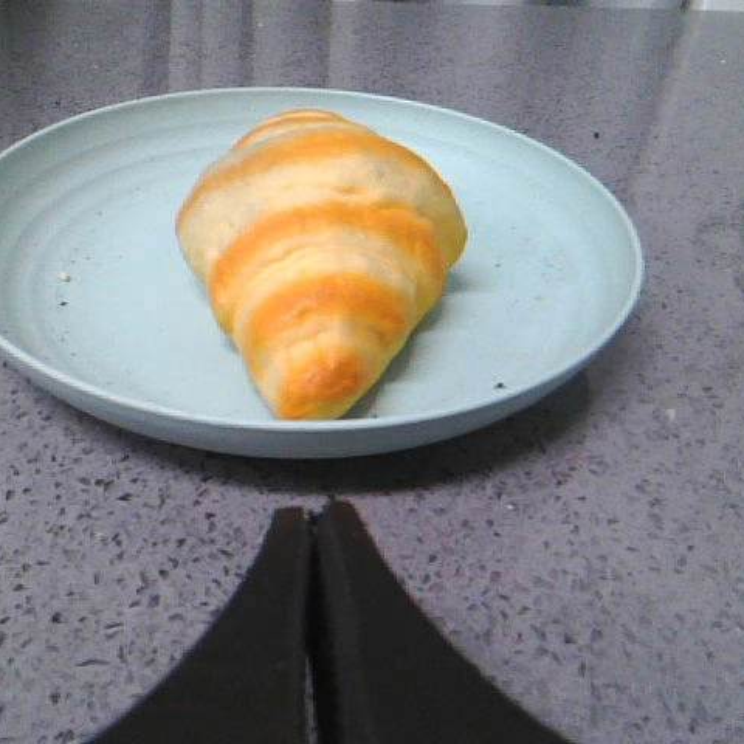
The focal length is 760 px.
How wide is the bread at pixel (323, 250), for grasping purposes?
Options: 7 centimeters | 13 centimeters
7 centimeters

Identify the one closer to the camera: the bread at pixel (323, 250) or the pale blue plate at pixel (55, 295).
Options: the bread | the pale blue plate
the bread

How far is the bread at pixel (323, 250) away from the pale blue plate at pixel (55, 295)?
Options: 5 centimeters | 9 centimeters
9 centimeters

